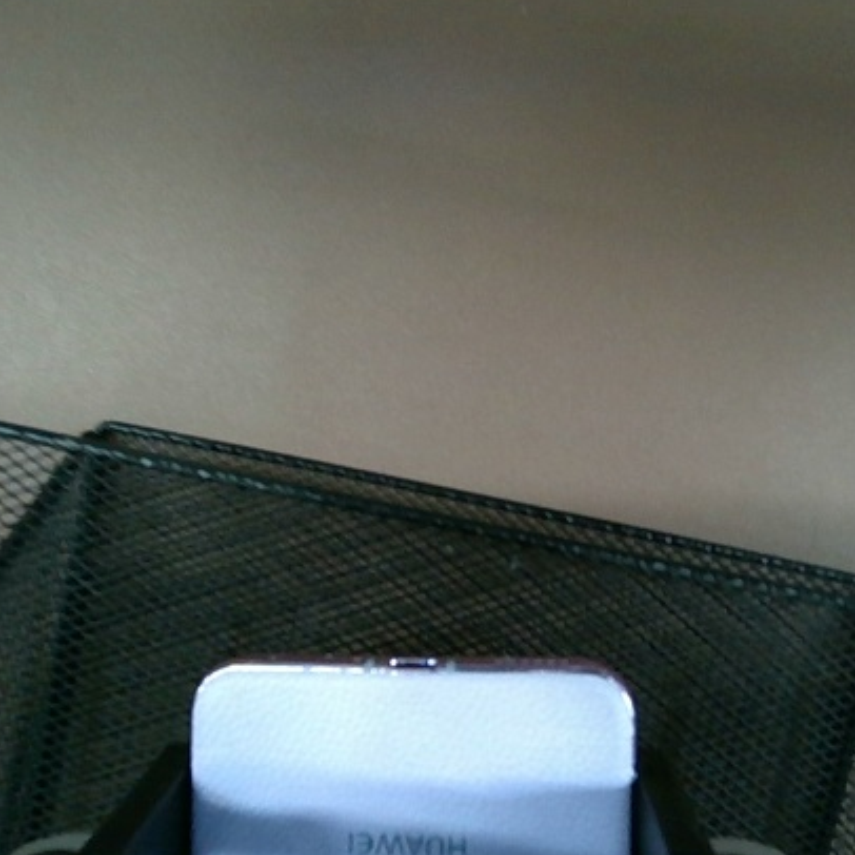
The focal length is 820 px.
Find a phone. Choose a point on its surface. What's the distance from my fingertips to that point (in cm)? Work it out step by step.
Where the fingertips would meet: at (423, 778), depth ~ 16.4 cm
Phone: at (411, 805), depth ~ 13.2 cm
Ahead = object depth - fingertip depth = 13.2 - 16.4 = -3.2 cm
Right of the fingertips ~ 0.0 cm
Down from the fingertips ~ -0.7 cm
Straight-line distance = sqrt(ahead**2 + right**2 + down**2) = sqrt((-3.2)**2 + 0.0**2 + (-0.7)**2) = 3.3 cm
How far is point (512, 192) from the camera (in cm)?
24.1
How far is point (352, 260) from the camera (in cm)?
24.0
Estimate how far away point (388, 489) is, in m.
0.240
